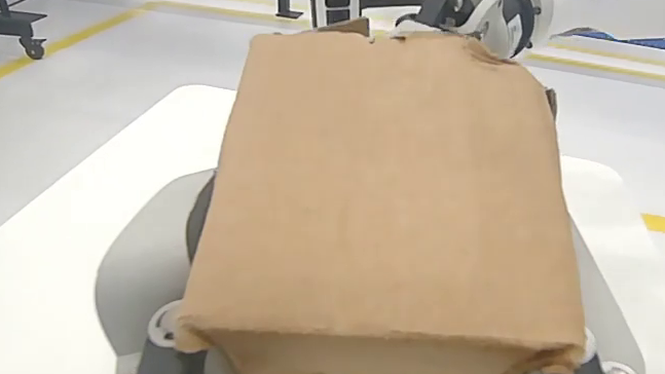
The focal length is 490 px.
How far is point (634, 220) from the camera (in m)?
0.544
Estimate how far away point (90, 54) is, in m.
2.252
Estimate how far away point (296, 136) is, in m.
0.105
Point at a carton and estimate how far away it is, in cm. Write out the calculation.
Location: (386, 208)
Endpoints: (205, 221), (579, 272)
Size in pixels = sqrt((579 - 205)^2 + (272 - 221)^2) = 377 px
Actual size: about 7.0 cm
Depth = focal length * actual size / size in pixels = 490 * 7.0 / 377 = 9.1 cm
